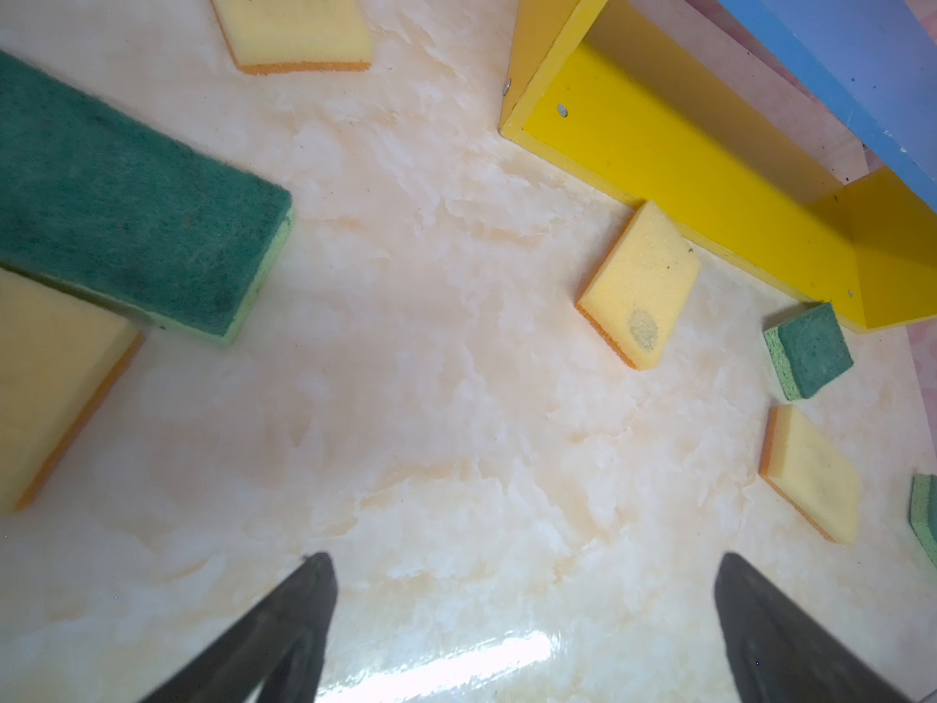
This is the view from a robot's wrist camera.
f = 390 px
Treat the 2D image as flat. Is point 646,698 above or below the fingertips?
below
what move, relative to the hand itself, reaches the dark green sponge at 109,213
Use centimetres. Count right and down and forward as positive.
(-15.9, -6.4, 10.0)
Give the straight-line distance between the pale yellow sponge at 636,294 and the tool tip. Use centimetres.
22.5
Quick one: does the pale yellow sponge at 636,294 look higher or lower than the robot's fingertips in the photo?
higher
